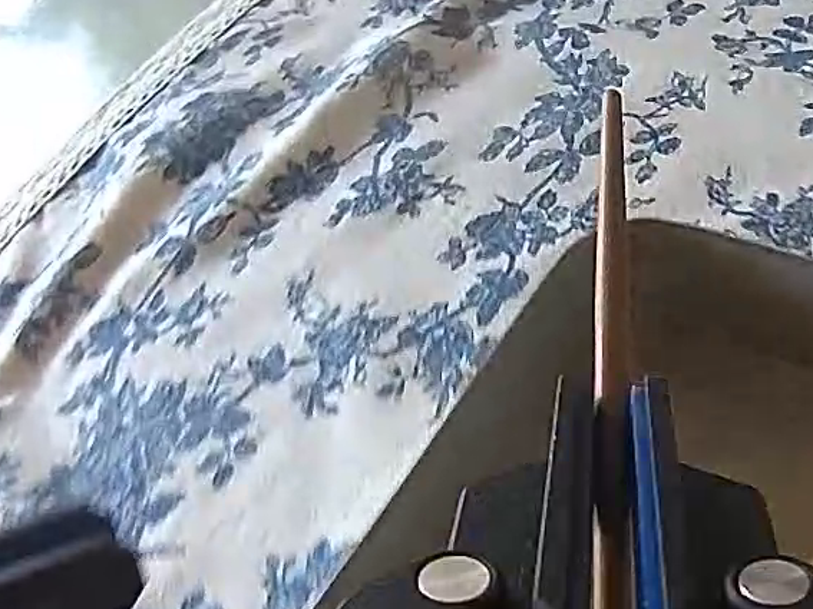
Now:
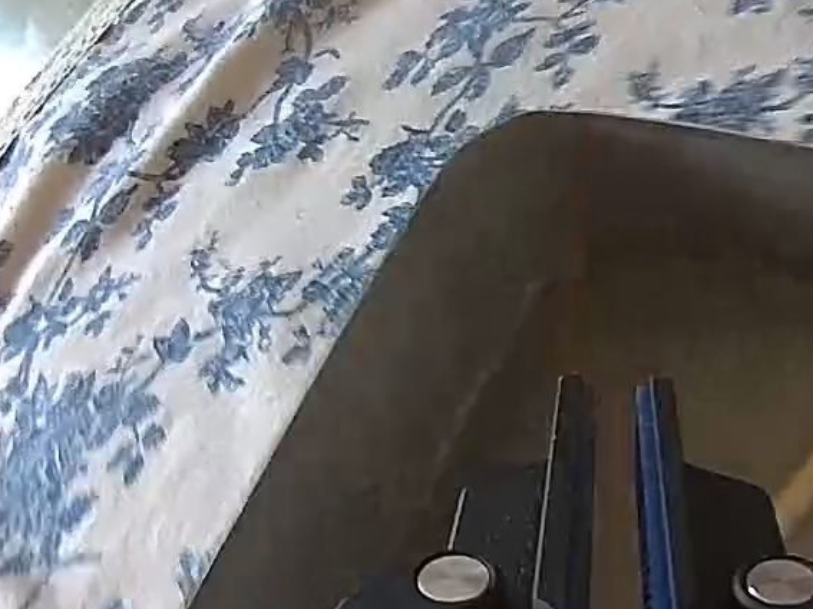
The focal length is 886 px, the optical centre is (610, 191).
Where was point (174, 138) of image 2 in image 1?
[275, 173]
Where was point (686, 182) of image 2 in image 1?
[762, 291]
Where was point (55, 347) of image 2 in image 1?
[144, 352]
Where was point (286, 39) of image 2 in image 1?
[386, 95]
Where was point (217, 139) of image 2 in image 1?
[315, 181]
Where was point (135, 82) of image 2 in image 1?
[232, 111]
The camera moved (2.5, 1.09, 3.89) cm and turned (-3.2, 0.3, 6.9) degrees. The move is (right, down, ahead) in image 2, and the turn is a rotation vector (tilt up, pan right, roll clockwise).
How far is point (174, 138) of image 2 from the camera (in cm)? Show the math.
In image 1: (275, 173)
Lens distortion: too large to triangulate
Estimated depth: about 31.7 cm
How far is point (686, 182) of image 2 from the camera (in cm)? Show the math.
In image 1: (762, 291)
Lens distortion: small
Corrected for the turn = (762, 291) rotated by (3.2, -0.3, -6.9) degrees = (765, 223)
Parallax in x = 765 - 686 = 79 px
Pixels from centre = 765 - 610 = 155 px
Depth = (focal length * move right - pixels from centre * move ahead) / parallax = (886 * 2.5 - 155 * 3.89) / 79 = (2215 - 602.95) / 79 = 1612.05 / 79 = 20.4 cm
